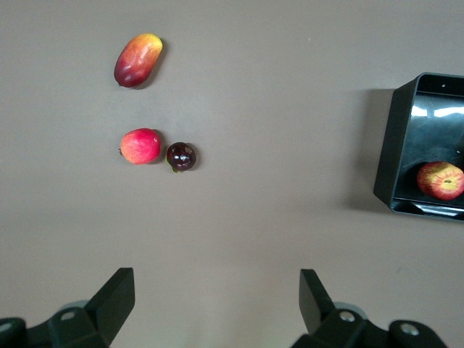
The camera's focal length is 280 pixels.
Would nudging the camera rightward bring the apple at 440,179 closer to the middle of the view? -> yes
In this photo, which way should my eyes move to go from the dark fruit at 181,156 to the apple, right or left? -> right
